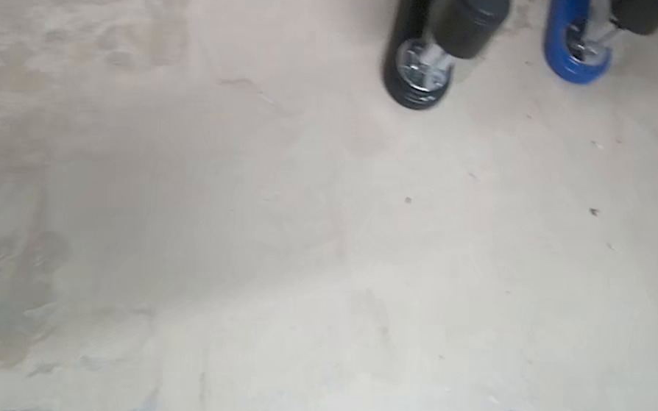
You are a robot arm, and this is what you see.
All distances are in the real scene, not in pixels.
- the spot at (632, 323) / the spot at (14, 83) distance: 33.7 cm
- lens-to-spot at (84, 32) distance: 23.9 cm
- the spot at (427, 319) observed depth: 25.9 cm
